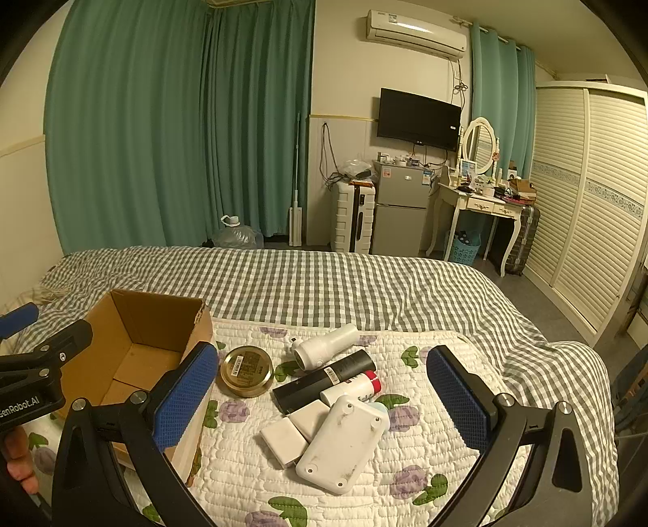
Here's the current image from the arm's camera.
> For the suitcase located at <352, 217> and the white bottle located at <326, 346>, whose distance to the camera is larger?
The more distant is the suitcase.
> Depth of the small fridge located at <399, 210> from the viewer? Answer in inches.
74.7in or so.
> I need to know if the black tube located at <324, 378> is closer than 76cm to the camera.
Yes
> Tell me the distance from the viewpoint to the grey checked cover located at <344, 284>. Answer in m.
0.523m from the camera.
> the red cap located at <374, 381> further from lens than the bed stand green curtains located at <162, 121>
No
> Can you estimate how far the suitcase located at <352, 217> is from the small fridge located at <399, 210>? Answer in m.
I'd say 0.383m.
